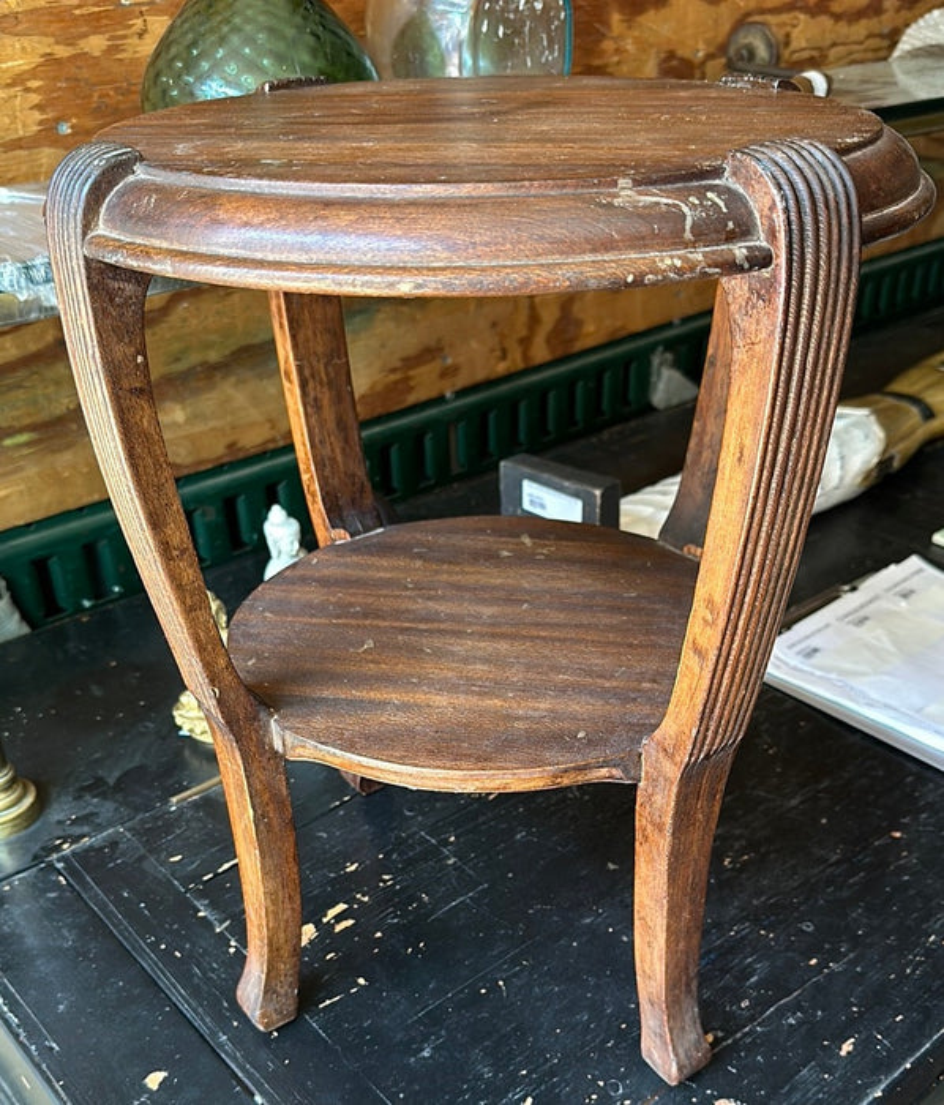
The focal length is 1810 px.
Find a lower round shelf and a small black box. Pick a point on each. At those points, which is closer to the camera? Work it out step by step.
Lower round shelf: at (469, 651), depth ~ 103.2 cm
Small black box: at (558, 491), depth ~ 145.3 cm
Compare the depths: 103.2 < 145.3
Closer: lower round shelf
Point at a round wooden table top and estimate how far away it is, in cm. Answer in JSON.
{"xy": [472, 185], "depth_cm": 80.8}
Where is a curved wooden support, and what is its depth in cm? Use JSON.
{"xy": [742, 551], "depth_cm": 85.9}
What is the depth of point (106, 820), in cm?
125.4
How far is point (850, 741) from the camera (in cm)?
131.5
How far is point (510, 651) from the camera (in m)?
1.030
